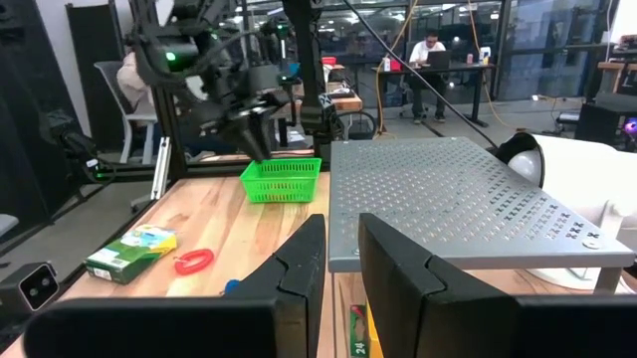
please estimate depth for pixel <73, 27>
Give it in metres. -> Roughly 3.26 metres
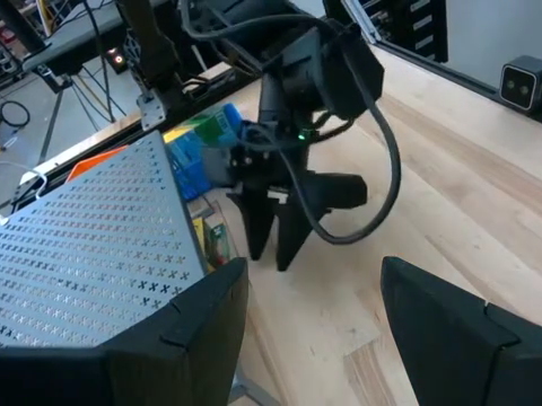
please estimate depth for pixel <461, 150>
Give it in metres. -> Roughly 0.40 metres
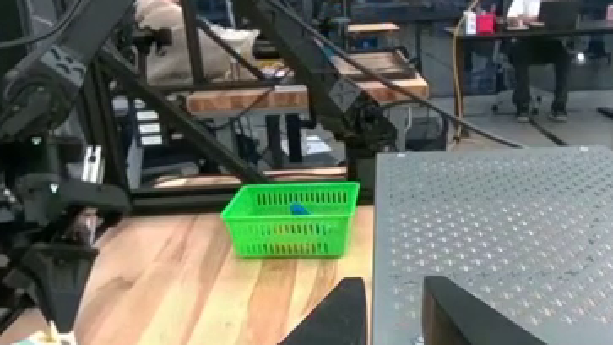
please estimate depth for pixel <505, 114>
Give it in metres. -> Roughly 4.17 metres
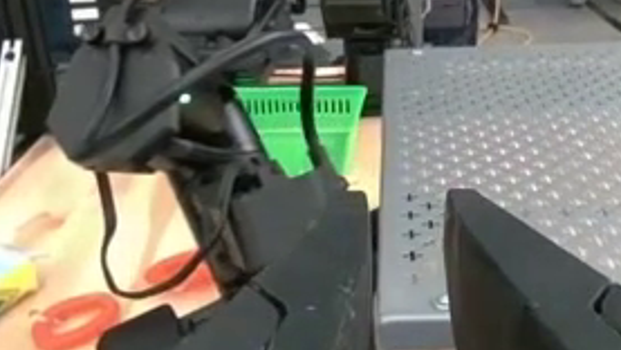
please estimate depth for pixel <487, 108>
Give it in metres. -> Roughly 0.41 metres
